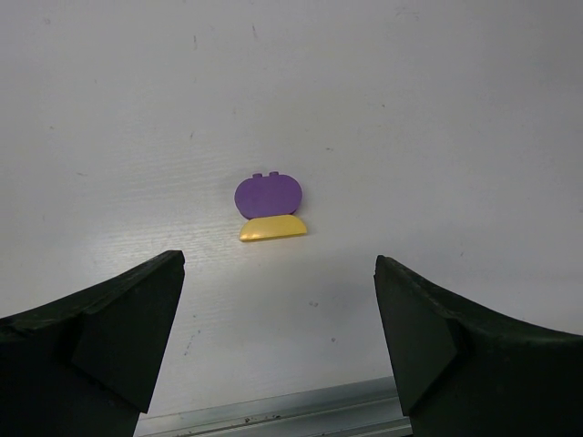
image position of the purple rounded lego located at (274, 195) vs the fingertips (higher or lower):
Higher.
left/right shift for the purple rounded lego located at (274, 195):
1.1 centimetres to the left.
